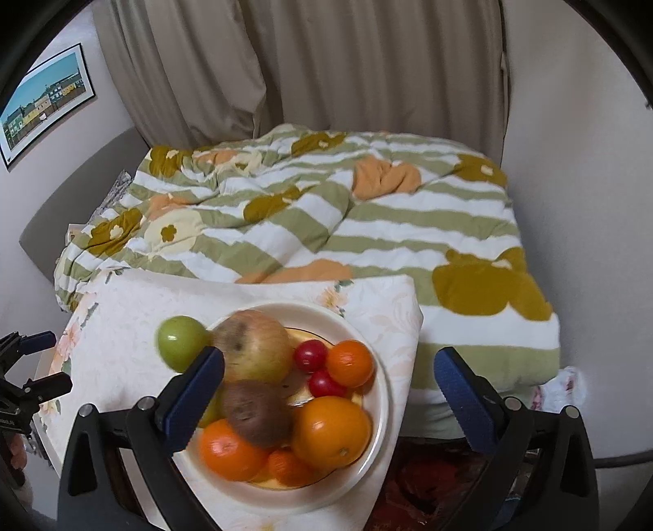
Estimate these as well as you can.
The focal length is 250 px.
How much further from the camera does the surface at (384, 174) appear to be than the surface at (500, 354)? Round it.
It's 40 cm farther away.
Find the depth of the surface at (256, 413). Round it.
The camera is 13 cm from the surface at (256, 413).
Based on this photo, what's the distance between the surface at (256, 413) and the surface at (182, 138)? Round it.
approx 167 cm
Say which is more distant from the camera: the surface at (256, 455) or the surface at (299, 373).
Probably the surface at (299, 373).
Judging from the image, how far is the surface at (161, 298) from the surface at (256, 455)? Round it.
They're about 28 cm apart.
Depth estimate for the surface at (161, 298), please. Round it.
About 32 cm from the camera.
